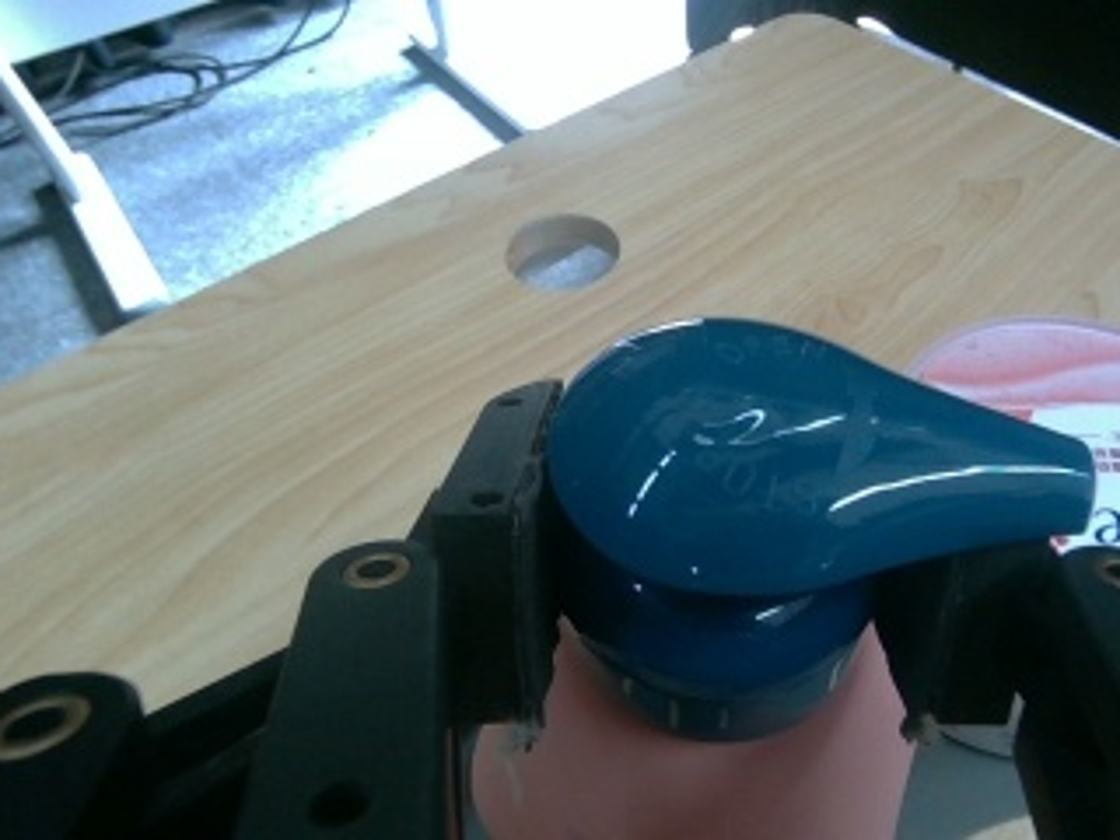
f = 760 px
Operator: How big is the glossy blue teardrop-shaped pump cap at (768, 470) along its longest side? Measure in inches. A rough figure will do. Number only.
Robot: 2
